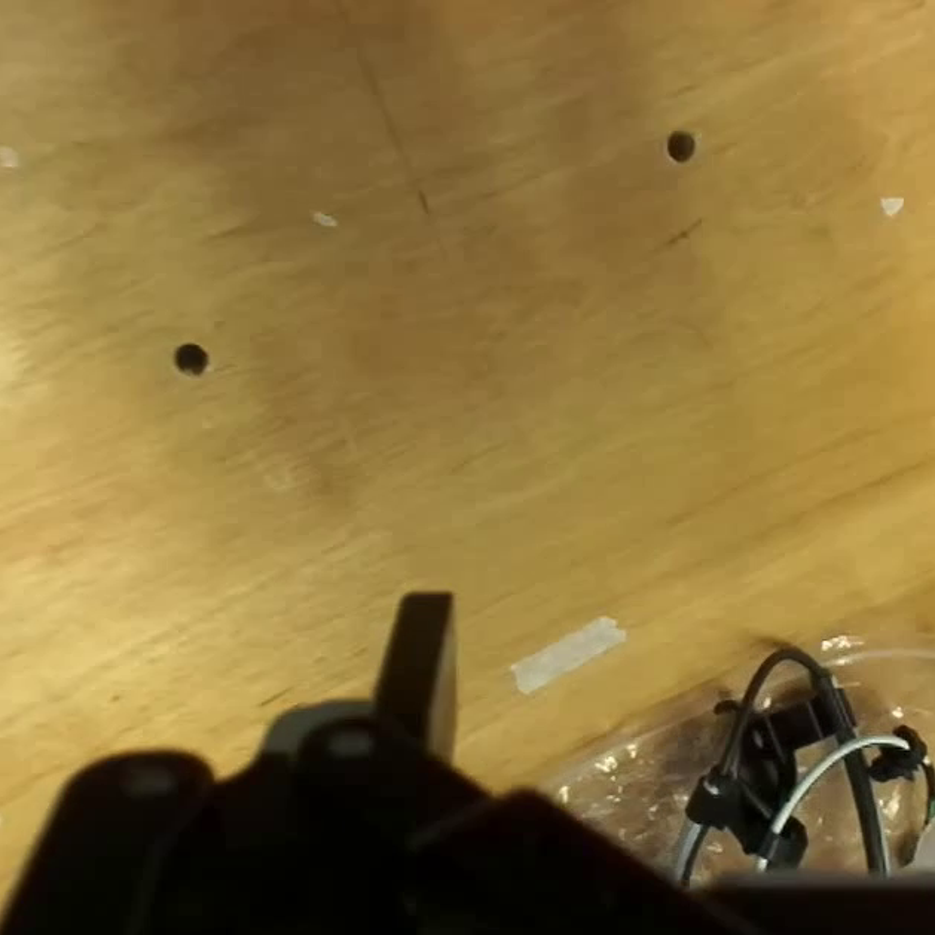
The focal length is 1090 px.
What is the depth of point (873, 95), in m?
0.359
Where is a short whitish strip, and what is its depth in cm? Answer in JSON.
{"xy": [568, 654], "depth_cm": 38.8}
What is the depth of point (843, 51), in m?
0.352
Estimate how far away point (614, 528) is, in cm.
38.0
